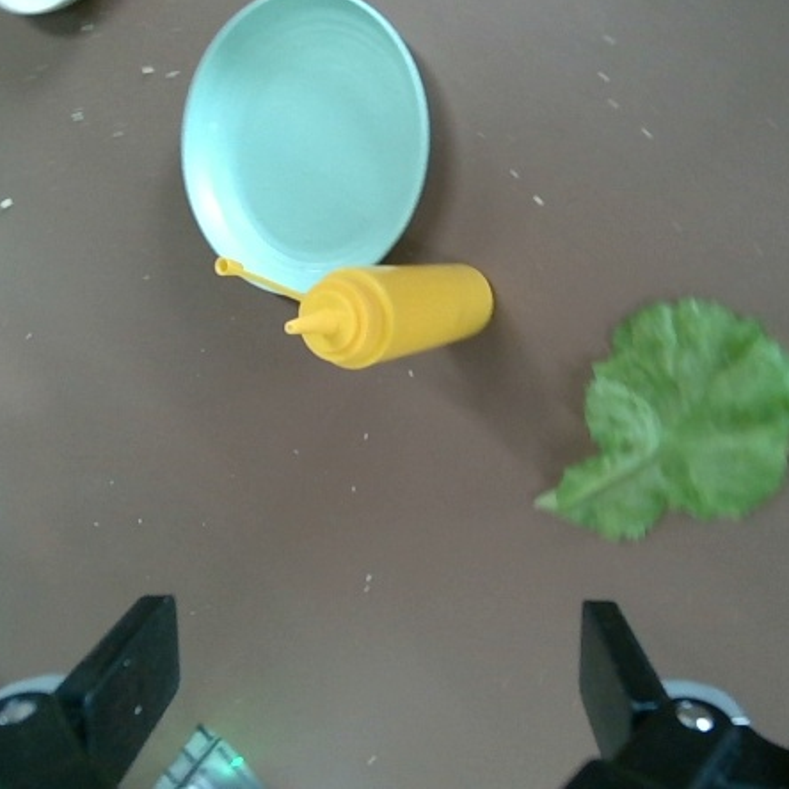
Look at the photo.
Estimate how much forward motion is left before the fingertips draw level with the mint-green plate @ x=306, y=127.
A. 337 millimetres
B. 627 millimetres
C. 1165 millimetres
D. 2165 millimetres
A.
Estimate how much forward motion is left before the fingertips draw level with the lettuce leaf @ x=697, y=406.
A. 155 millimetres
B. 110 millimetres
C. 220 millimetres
C.
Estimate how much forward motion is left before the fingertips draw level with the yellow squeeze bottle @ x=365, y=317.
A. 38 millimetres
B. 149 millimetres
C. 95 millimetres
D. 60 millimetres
B.
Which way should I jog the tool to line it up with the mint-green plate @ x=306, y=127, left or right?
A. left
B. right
A.
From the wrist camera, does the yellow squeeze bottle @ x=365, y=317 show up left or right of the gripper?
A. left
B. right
A.
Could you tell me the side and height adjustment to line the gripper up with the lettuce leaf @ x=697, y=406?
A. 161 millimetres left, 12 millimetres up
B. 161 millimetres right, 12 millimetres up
B.
